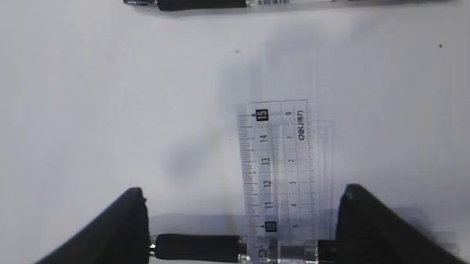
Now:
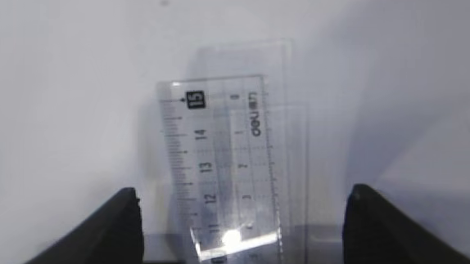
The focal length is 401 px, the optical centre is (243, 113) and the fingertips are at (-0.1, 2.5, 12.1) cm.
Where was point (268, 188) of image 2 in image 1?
[308, 176]
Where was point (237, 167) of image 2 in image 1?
[287, 161]
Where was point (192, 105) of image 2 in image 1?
[259, 119]
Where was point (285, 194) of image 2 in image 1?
[317, 184]
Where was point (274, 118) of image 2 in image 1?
[312, 130]
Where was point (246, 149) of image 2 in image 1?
[293, 149]
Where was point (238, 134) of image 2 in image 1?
[289, 138]
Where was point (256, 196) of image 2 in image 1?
[299, 182]
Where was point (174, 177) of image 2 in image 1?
[243, 168]
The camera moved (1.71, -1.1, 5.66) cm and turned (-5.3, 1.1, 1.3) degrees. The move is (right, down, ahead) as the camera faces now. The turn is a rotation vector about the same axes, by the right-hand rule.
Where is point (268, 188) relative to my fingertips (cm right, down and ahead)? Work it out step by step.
Match in image 1: (308, 176)
Lens distortion: small
Without the rotation = (308, 176) rotated by (5.3, -1.1, -1.3) degrees = (300, 137)
Shift in y = 137 - 188 = -51 px
Pixels from centre = 137 - 113 = 24 px
Depth = (focal length * move down - pixels from centre * move ahead) / shift = (401 * (-1.1) - 24 * 5.66) / (-51) = (-441.1 - 135.84) / (-51) = -576.94 / (-51) = 11.3 cm
Right of the camera = (x - centre x) * depth / focal length = (268 - 243) * 11.3 / 401 = 0.7 cm
Down from the camera = (y - centre y) * depth / focal length = (188 - 113) * 11.3 / 401 = 2.1 cm
From the fingertips = (right, down, depth) - fingertips = (0.7, 2.1, 11.3) - (-0.1, 2.5, 12.1) = (0.8, -0.4, -0.8) cm
Between the fingers? yes
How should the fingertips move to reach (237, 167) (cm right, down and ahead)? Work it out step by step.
Match in image 1: (287, 161)
Lens distortion: small
Without the rotation = (287, 161) rotated by (5.3, -1.1, -1.3) degrees = (280, 123)
Shift in y = 123 - 167 = -44 px
Pixels from centre = 123 - 113 = 10 px
Depth = (focal length * move down - pixels from centre * move ahead) / shift = (401 * (-1.1) - 10 * 5.66) / (-44) = (-441.1 - 56.6) / (-44) = -497.7 / (-44) = 11.3 cm
Right of the camera = (x - centre x) * depth / focal length = (237 - 243) * 11.3 / 401 = -0.2 cm
Down from the camera = (y - centre y) * depth / focal length = (167 - 113) * 11.3 / 401 = 1.5 cm
From the fingertips = (right, down, depth) - fingertips = (-0.2, 1.5, 11.3) - (-0.1, 2.5, 12.1) = (-0.1, -1.0, -0.8) cm
Between the fingers? maybe
